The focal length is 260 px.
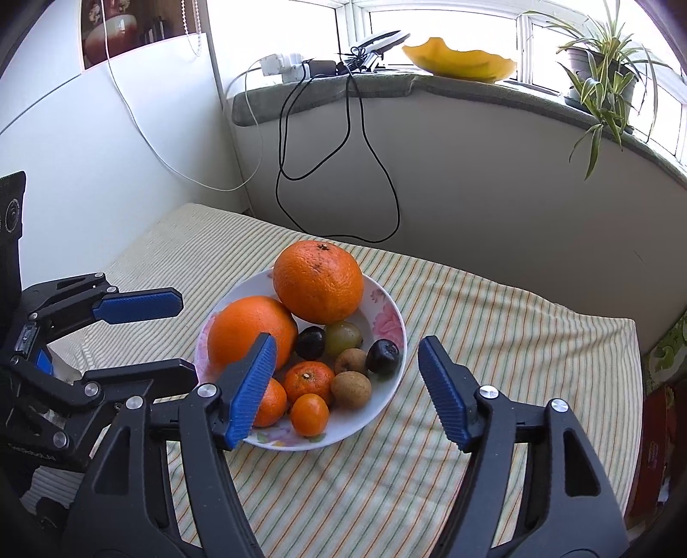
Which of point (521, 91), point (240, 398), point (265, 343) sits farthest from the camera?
point (521, 91)

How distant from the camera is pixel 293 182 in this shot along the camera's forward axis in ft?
1.819

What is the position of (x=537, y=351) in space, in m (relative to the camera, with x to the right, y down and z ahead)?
(0.177, 0.073, 0.188)

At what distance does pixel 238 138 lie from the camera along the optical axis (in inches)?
21.23

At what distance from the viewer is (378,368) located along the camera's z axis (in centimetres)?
17.2

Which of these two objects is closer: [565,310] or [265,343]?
[265,343]

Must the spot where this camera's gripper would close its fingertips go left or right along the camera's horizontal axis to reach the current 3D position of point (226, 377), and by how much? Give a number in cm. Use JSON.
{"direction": "left", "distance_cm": 4.3}

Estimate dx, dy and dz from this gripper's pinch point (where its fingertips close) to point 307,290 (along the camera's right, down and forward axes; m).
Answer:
(-0.027, -0.024, 0.053)

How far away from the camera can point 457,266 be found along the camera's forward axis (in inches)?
19.32

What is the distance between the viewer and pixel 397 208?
0.477 metres

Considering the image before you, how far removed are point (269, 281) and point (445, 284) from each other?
182 mm

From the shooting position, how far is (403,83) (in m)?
0.314

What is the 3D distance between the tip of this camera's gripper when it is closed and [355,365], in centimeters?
5.9

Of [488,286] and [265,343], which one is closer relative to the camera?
[265,343]

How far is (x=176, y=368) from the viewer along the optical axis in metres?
0.086

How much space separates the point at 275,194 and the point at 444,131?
419 mm

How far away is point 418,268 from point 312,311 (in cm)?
14.6

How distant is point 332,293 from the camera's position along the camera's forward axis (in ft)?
0.606

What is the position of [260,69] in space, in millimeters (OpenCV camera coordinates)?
(-204, -488, 475)

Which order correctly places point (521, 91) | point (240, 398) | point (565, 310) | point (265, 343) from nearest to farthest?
point (240, 398)
point (265, 343)
point (565, 310)
point (521, 91)

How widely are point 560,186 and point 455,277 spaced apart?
0.816ft

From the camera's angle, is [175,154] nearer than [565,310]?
No

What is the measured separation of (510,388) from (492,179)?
1.018 ft

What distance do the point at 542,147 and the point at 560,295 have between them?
0.967 feet

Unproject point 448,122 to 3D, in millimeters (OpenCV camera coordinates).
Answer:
(153, -221, 327)

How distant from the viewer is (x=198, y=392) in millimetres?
69

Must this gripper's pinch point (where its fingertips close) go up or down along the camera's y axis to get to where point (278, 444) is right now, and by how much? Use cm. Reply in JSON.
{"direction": "down", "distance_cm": 7.6}
